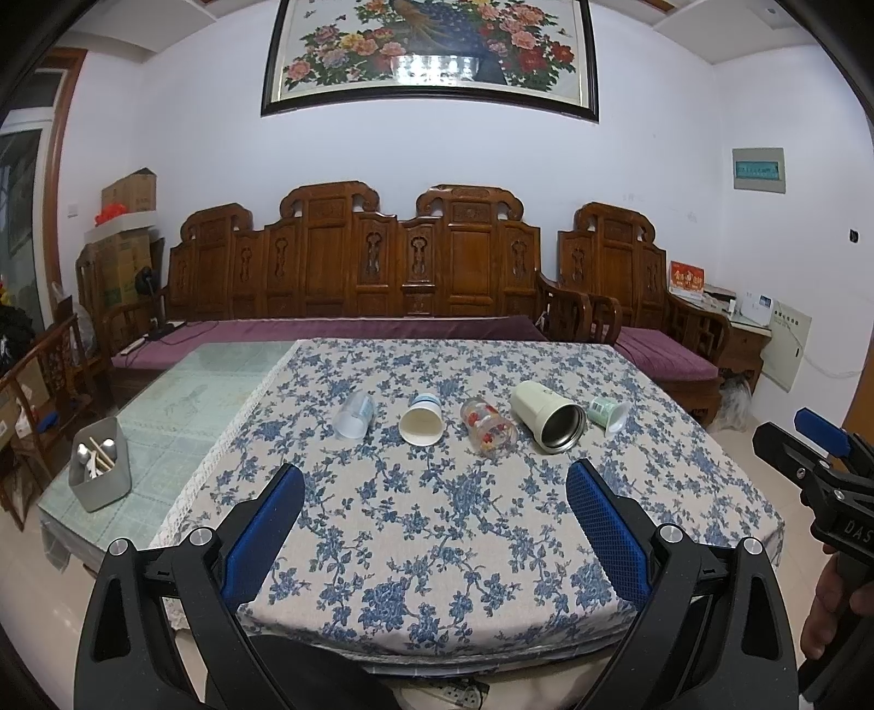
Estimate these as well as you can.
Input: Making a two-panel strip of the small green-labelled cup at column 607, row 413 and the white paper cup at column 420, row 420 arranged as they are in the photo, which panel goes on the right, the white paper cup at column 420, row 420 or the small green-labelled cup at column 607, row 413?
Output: the small green-labelled cup
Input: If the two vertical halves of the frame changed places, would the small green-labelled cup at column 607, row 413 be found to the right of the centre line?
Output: no
